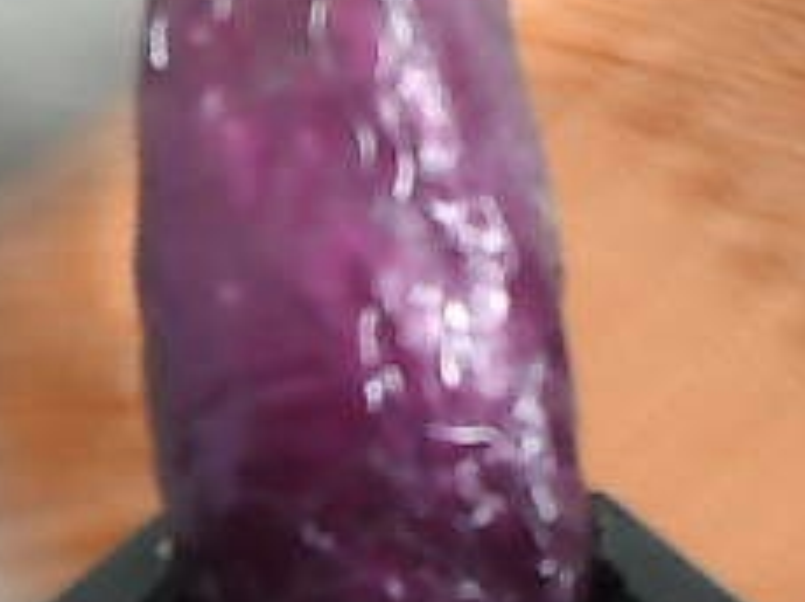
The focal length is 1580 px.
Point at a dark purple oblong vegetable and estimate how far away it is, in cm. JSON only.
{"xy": [379, 512], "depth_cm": 10.3}
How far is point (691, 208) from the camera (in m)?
0.410
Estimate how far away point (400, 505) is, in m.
0.103
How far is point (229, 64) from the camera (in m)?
0.106
